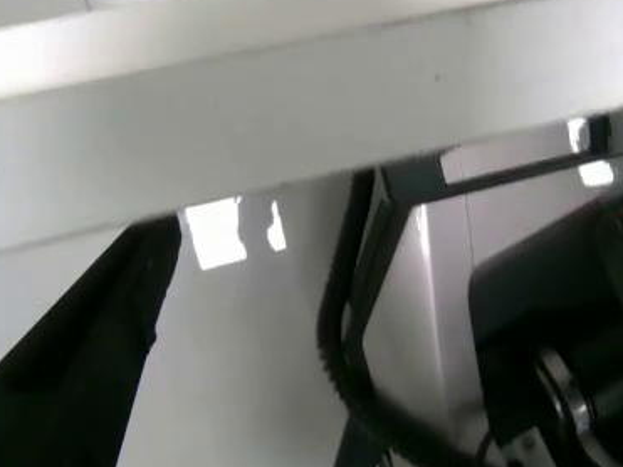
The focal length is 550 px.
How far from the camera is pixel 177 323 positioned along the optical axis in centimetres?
59.3

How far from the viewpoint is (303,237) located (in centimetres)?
57.8

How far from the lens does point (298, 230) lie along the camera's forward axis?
57.5 centimetres

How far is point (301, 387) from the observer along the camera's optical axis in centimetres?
61.0

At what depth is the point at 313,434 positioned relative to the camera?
2.057 feet

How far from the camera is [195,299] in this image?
59.3cm

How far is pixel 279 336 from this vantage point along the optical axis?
1.954ft

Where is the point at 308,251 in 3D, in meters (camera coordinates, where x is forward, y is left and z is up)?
(0.579, 0.002, -0.018)

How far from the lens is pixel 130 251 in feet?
0.374

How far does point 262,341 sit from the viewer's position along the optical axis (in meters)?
0.596

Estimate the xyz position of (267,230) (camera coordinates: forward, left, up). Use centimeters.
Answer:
(57.2, 4.4, 0.3)
